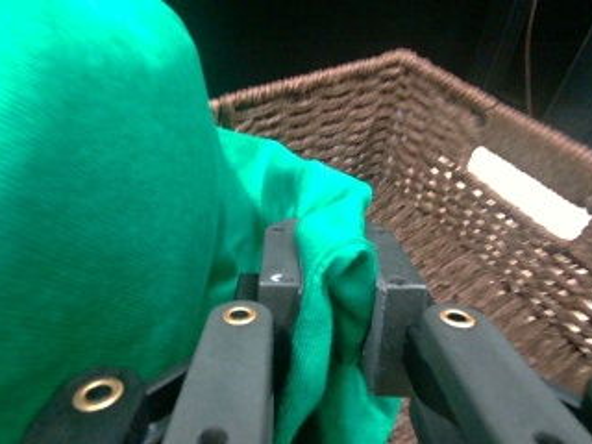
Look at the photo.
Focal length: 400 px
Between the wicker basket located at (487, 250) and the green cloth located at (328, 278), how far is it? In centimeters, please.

25.3 centimeters

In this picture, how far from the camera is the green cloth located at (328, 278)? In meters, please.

0.077 meters

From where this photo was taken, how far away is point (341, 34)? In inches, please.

42.5 inches

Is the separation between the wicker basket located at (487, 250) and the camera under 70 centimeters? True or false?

true

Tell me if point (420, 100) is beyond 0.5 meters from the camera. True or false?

false

